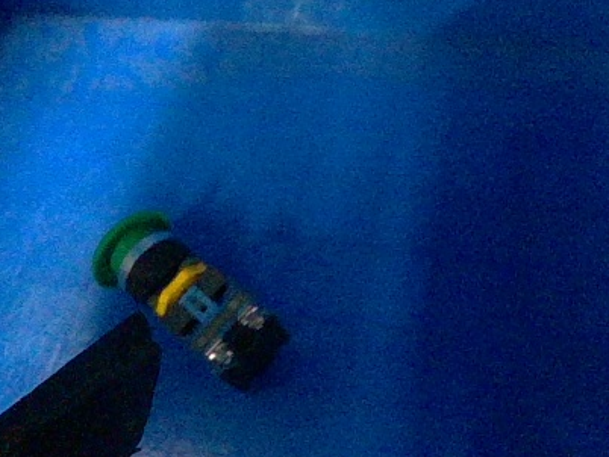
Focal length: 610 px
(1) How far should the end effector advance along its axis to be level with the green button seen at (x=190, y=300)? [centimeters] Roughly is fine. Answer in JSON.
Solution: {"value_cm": 9}
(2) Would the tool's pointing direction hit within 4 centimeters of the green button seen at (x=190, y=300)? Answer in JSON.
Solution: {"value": false}
